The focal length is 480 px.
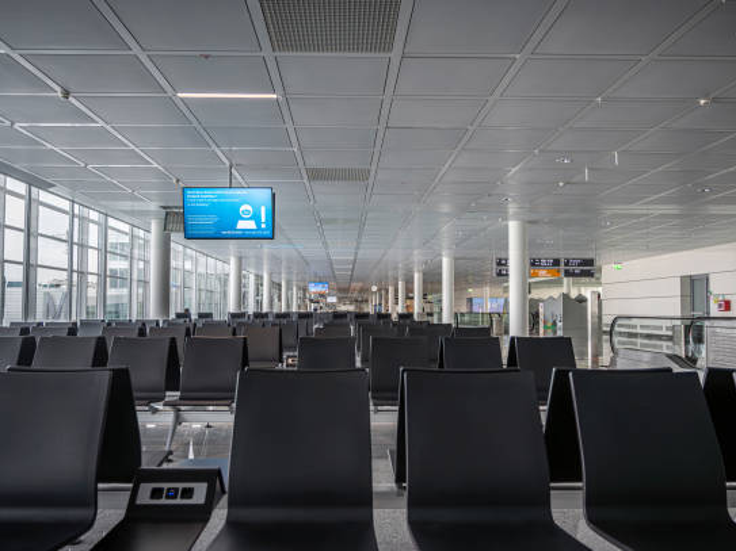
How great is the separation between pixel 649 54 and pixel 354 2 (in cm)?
252

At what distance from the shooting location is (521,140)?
6.03 m

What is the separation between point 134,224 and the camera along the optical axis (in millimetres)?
13741

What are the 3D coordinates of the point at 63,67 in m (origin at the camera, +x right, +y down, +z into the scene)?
(-2.67, -1.83, 4.20)

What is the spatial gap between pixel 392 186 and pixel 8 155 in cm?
574

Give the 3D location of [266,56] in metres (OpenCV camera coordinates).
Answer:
(-0.85, -1.84, 4.04)

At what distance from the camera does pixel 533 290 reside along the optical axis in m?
35.8

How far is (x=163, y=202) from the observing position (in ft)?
32.4

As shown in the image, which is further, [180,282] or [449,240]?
[180,282]

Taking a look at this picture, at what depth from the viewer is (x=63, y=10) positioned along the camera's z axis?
3.40 meters

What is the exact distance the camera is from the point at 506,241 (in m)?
14.8

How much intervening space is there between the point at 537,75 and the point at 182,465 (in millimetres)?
4187

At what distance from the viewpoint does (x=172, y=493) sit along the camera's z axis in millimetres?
1705

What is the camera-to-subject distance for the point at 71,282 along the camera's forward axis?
11.0 metres

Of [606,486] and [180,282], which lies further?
[180,282]

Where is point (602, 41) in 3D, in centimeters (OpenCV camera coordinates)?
(185, -185, 384)

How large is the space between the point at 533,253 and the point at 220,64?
52.2ft

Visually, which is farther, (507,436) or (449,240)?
(449,240)

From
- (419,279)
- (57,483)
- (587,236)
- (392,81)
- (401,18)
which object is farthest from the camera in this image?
(419,279)

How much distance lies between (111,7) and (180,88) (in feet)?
4.09

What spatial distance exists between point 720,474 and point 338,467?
56.6 inches

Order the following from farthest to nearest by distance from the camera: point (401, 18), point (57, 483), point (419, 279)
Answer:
point (419, 279), point (401, 18), point (57, 483)

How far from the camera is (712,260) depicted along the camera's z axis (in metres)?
16.6
